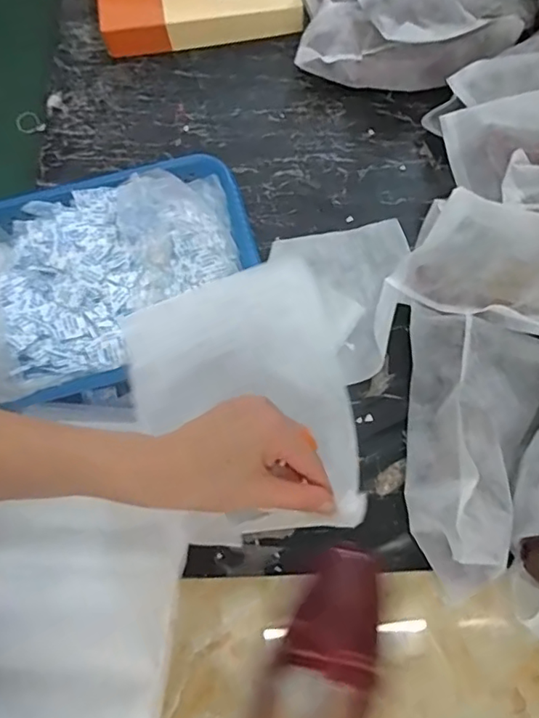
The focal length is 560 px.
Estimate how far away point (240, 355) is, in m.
0.45
